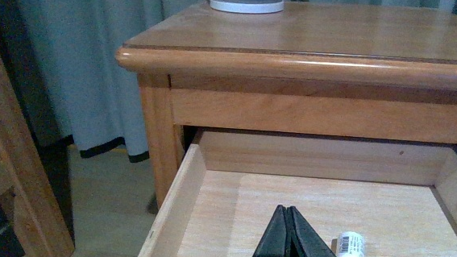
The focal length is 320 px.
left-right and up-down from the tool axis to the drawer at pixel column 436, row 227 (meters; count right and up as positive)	(+0.198, -0.186)
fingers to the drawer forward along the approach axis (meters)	0.192
